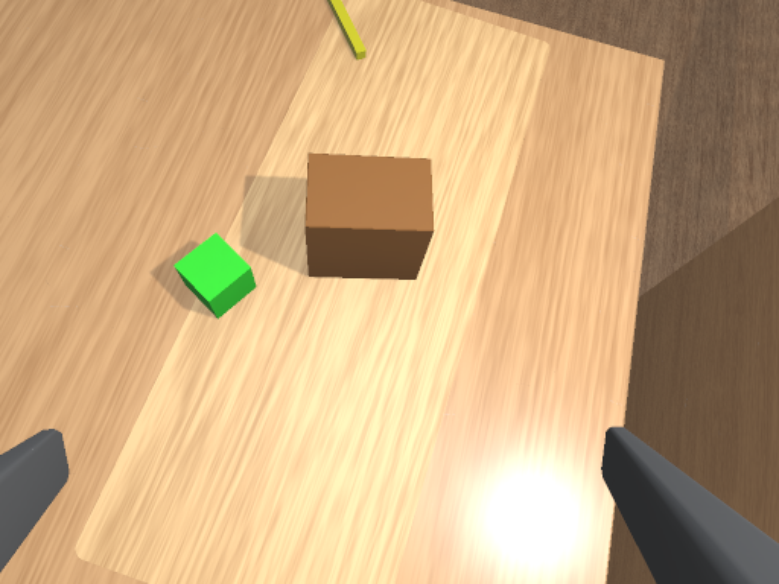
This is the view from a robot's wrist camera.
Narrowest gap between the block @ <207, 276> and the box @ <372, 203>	4.5 cm
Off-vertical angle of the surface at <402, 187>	90°
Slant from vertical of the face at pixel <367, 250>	0°
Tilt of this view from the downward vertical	22°
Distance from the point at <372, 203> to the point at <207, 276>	14.2 cm
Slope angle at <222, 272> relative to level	0°
